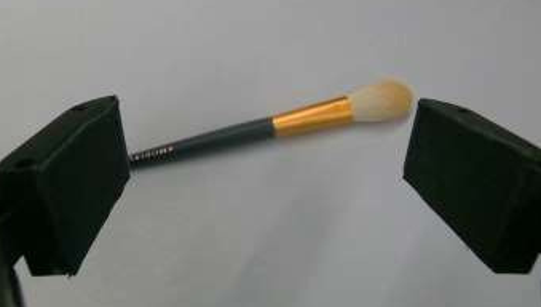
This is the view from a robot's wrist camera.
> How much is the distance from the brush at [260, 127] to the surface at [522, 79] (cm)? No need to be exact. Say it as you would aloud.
sixteen centimetres
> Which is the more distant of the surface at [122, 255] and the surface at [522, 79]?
the surface at [522, 79]
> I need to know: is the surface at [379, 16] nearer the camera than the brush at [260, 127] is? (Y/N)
N
